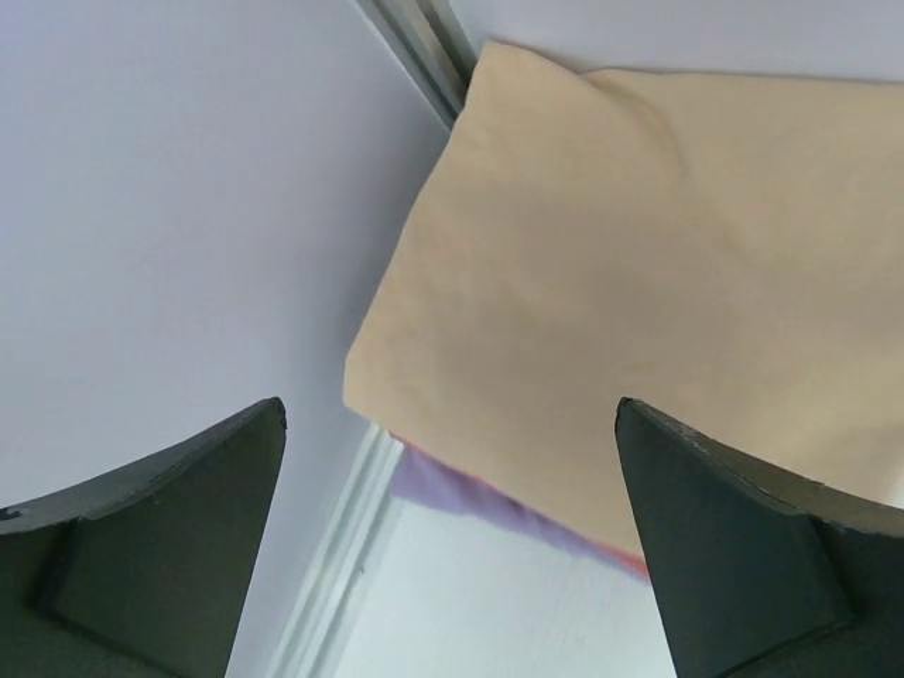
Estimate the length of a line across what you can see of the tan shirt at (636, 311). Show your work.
True size ≈ 24.9 cm
Endpoints: (612, 548), (661, 74)
Size in the image = √((661 − 612)² + (548 − 74)²) = 477 px
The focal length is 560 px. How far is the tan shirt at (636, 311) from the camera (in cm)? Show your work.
Depth = focal length × true size / size in the image = 560 × 24.9 / 477 = 29.2 cm
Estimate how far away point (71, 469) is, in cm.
24.2
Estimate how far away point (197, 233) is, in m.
0.254
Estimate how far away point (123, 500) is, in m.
0.081
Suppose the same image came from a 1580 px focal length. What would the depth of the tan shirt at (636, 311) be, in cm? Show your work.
Depth = focal length × true size / size in the image = 1580 × 24.9 / 477 = 82.5 cm
